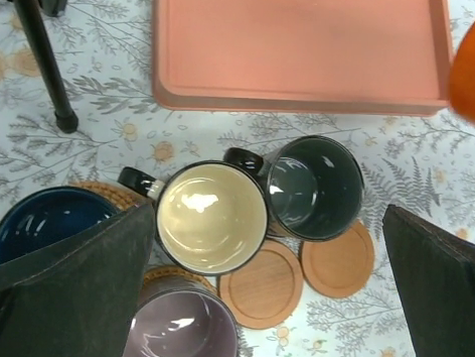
Is there more horizontal room between the dark green cup and the right edge of the photo than between it and the left edge?

no

Bucketing x into two bins where bin 0 is the left half, which does the dark green cup fall in, column 0 or column 1?

column 1

